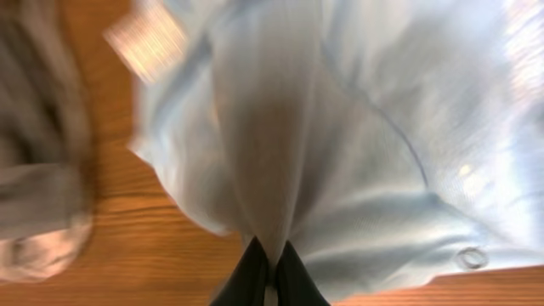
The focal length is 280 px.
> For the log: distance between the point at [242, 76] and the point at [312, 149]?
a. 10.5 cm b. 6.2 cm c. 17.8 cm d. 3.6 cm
b. 6.2 cm
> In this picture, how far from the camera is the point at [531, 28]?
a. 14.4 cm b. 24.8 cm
a. 14.4 cm
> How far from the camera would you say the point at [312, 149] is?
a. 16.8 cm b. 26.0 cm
a. 16.8 cm
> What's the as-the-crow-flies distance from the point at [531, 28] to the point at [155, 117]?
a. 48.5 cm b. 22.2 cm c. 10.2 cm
b. 22.2 cm
